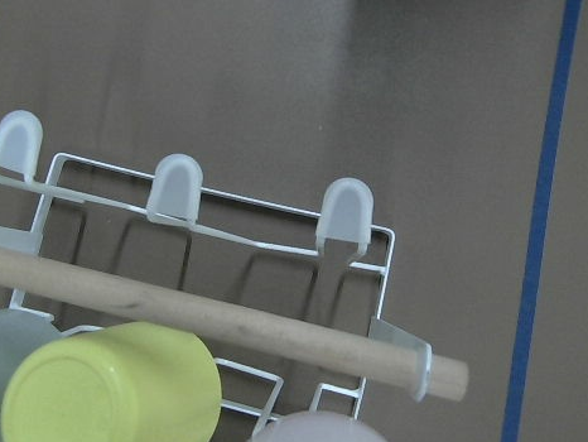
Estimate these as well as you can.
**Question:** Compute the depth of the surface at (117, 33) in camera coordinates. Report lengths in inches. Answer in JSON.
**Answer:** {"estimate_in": 15.8}

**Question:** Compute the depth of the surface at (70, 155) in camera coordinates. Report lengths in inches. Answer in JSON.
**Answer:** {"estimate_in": 15.0}

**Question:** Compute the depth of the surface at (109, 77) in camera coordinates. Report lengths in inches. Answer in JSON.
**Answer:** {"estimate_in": 15.6}

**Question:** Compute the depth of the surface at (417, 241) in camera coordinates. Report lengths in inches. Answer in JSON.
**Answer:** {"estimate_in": 15.0}

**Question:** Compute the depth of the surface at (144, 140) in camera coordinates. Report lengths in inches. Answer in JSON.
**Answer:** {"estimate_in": 15.4}

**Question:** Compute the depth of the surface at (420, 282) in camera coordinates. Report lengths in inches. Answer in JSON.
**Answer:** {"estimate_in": 14.9}

